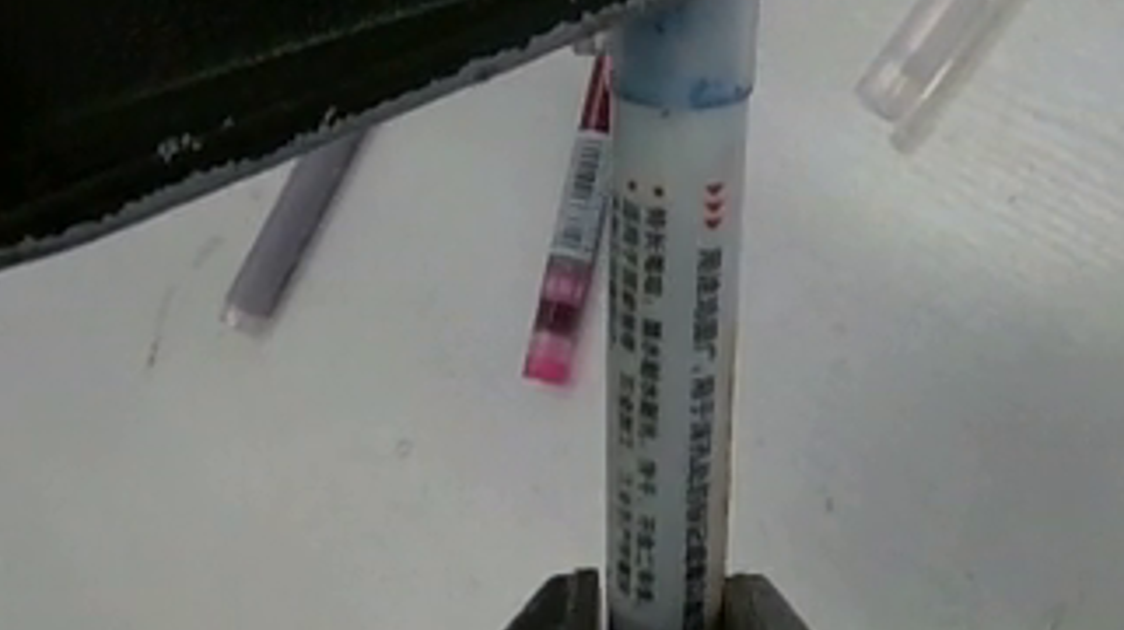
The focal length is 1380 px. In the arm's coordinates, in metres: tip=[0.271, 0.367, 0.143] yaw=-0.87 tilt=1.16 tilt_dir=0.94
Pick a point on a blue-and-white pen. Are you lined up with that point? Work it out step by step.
Blue-and-white pen: at (684, 64)
Where the gripper would land, going straight down: (655, 551)
Gap right in the picture: about 0.030 m
Gap up in the picture: about 0.030 m
Picture right, in the arm's axes = (cos(yaw), sin(yaw)) = (cos(-0.87), sin(-0.87)) = (0.645, -0.764)
Picture up, in the arm's axes = (-sin(yaw), cos(yaw)) = (0.764, 0.645)
Move = gap right * picture right + gap up * picture up = 0.030 * (0.645, -0.764) + 0.030 * (0.764, 0.645) = (0.042, -0.004) m
Target = tip + move = (0.271, 0.367) + (0.042, -0.004) = (0.313, 0.363) m
Distance to move = sqrt(0.042^2 + (-0.004)^2) = 0.042 m
Lined up (within 0.02 m)? 0.042 >= 0.02, so no
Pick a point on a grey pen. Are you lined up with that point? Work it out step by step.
Grey pen: at (302, 204)
Where the gripper would land, going straight down: (655, 551)
Gap right in the picture: about -0.173 m
Gap up in the picture: about 0.109 m
Picture right, in the arm's axes = (cos(yaw), sin(yaw)) = (cos(-0.87), sin(-0.87)) = (0.645, -0.764)
Picture up, in the arm's axes = (-sin(yaw), cos(yaw)) = (0.764, 0.645)
Move = gap right * picture right + gap up * picture up = -0.173 * (0.645, -0.764) + 0.109 * (0.764, 0.645) = (-0.028, 0.202) m
Target = tip + move = (0.271, 0.367) + (-0.028, 0.202) = (0.243, 0.569) m
Distance to move = sqrt((-0.028)^2 + 0.202^2) = 0.204 m
Lined up (within 0.02 m)? 0.204 >= 0.02, so no
